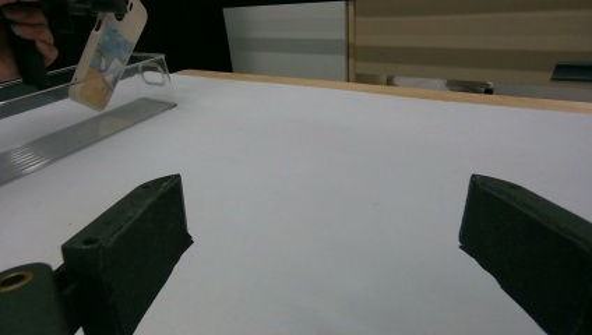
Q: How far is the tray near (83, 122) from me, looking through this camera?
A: 36.3 cm
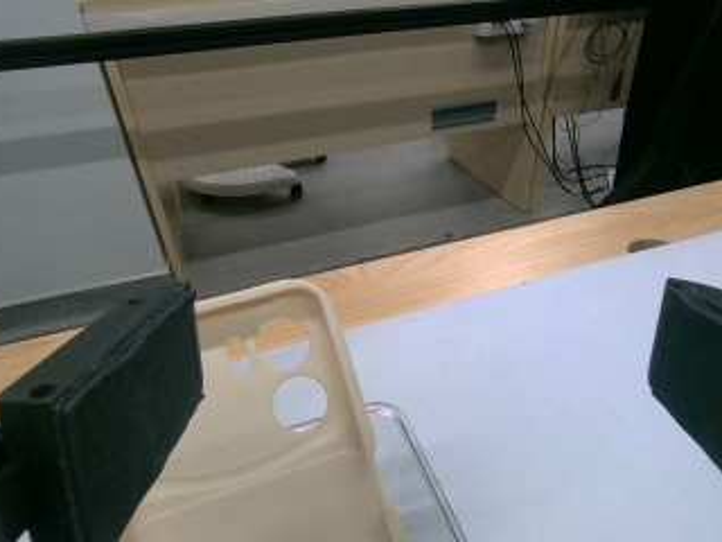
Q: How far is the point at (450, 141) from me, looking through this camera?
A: 209.8 cm
